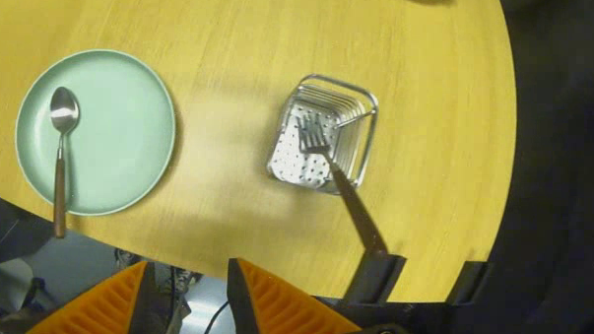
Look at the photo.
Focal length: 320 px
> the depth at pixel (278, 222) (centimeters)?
Looks like 35.3 cm.
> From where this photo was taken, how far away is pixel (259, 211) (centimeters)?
35.0 cm or so.
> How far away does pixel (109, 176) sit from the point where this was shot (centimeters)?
31.7 cm, roughly.
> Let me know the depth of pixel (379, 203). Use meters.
Roughly 0.372 m.
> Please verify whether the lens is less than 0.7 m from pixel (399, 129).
Yes
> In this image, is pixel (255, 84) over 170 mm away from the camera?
Yes
